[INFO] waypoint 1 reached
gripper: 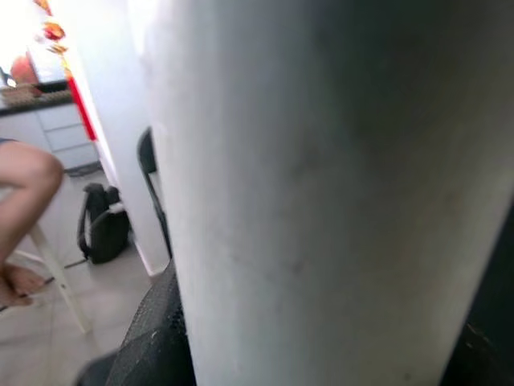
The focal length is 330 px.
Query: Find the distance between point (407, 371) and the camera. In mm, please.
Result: Approximately 60 mm.
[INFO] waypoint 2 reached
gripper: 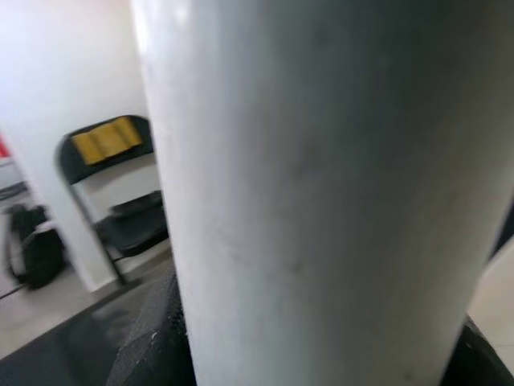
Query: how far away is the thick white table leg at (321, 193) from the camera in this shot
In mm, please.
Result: Approximately 46 mm.
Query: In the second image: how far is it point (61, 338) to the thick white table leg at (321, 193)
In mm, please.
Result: Approximately 282 mm.
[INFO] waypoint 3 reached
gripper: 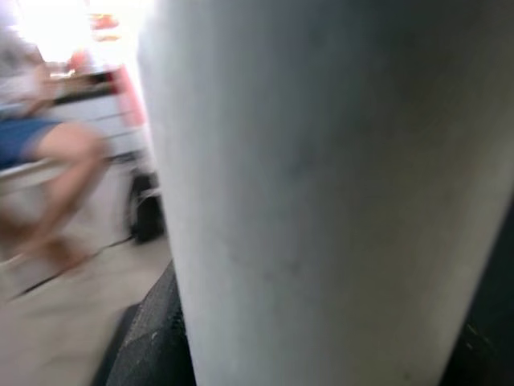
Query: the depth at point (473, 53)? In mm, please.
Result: Approximately 41 mm.
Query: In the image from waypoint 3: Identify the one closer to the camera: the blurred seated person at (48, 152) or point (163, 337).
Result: Point (163, 337).
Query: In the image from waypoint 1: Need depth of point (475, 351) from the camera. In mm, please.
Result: Approximately 61 mm.
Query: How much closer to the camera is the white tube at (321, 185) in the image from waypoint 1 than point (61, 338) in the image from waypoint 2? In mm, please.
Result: 204 mm.
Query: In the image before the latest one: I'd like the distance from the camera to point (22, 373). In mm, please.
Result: Approximately 228 mm.
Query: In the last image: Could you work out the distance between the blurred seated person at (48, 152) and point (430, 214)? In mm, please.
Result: Approximately 1104 mm.
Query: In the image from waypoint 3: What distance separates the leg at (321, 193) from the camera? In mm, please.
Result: Approximately 47 mm.
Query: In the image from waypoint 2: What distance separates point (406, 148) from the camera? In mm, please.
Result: Approximately 43 mm.
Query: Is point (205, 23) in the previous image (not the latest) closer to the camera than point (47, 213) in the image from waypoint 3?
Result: Yes.
